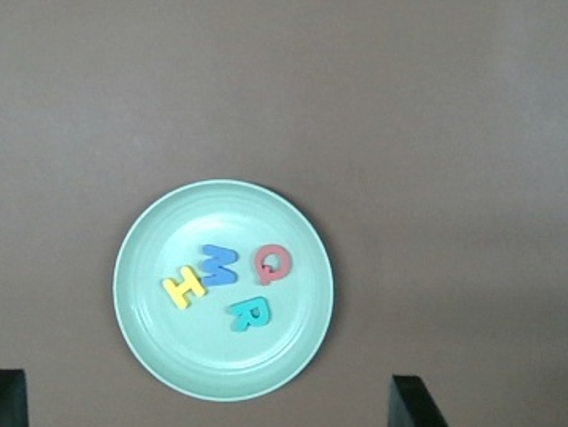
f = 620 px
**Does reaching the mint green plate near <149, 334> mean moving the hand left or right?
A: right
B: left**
B

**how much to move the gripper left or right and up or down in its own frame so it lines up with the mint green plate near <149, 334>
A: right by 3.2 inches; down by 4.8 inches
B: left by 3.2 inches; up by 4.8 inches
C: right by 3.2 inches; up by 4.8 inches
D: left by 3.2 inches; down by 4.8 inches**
D

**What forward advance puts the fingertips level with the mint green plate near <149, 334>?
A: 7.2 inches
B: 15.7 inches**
B

